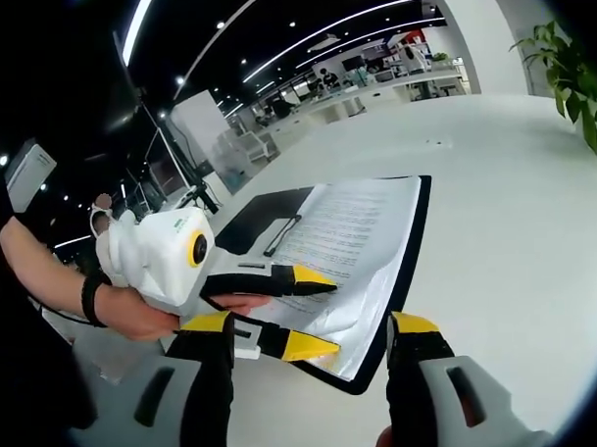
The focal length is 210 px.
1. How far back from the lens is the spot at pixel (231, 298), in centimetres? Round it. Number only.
19
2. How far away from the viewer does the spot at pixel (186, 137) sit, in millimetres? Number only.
3829
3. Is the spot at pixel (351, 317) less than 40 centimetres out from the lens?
Yes.
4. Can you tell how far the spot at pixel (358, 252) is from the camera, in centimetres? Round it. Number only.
23
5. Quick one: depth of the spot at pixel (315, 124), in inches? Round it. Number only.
101
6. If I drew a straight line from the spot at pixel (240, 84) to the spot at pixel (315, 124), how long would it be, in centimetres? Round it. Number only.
312
